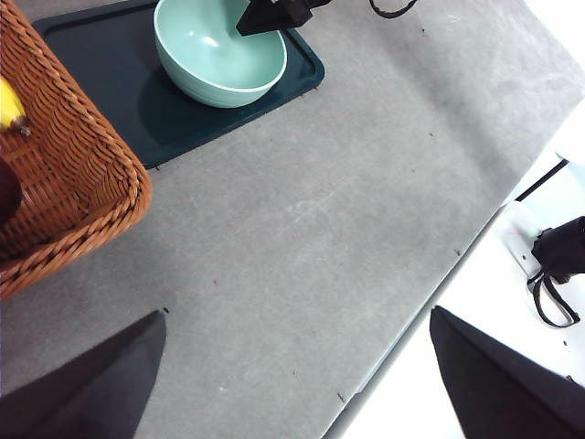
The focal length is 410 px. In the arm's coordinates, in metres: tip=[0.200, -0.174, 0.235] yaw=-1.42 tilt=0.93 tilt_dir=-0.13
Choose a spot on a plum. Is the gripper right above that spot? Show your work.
Plum: pixel (5, 189)
Where the gripper would land: (194, 403)
Gap right in the image ≈ -0.136 m
Gap up in the image ≈ 0.106 m
Image right, in the arm's axes = (cos(yaw), sin(yaw)) = (cos(-1.42), sin(-1.42)) = (0.150, -0.989)
Image up, in the arm's axes = (-sin(yaw), cos(yaw)) = (0.989, 0.150)
Move = gap right × image right + gap up × image up = -0.136 × (0.150, -0.989) + 0.106 × (0.989, 0.150) = (0.084, 0.150) m
Target = tip + move = (0.200, -0.174) + (0.084, 0.150) = (0.284, -0.024) m
Distance to move = √(0.084² + 0.150²) = 0.172 m
Lined up (within 0.02 m)? 0.172 ≥ 0.02, so no
